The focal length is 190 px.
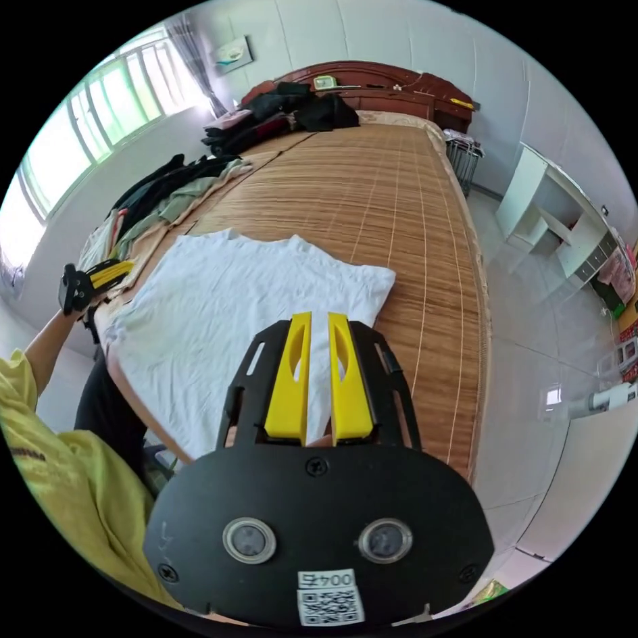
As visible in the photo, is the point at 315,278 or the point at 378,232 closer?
the point at 315,278

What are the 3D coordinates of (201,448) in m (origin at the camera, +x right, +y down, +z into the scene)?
(-0.155, 0.167, 0.181)

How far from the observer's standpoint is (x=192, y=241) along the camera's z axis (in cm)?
42.5

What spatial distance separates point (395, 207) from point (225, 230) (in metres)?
0.423

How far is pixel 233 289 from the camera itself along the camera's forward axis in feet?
1.084

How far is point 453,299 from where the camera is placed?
0.265 meters

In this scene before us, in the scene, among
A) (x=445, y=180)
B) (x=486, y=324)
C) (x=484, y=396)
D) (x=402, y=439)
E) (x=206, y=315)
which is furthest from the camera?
(x=445, y=180)

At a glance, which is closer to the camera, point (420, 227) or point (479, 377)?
point (479, 377)

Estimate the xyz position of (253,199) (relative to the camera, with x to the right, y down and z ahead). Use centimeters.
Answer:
(-20.2, -36.8, 49.7)

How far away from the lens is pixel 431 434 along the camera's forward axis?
182mm

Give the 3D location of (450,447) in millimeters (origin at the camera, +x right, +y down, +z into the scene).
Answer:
(166, 161, 167)

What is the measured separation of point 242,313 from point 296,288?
9.9 centimetres

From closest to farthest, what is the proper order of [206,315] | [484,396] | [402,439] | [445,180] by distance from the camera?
[402,439] → [484,396] → [206,315] → [445,180]

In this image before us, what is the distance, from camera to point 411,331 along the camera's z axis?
0.256 m

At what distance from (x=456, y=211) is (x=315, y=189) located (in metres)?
0.394

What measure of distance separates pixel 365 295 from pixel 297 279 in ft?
0.393

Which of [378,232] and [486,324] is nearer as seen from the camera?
[486,324]

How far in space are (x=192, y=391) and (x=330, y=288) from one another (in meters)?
0.263

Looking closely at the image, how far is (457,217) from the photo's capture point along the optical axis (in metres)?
0.354

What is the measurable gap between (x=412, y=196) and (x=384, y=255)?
25.9 centimetres

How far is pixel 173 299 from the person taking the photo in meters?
0.344

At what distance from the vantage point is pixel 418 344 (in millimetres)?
245

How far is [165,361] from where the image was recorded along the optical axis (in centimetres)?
26.0
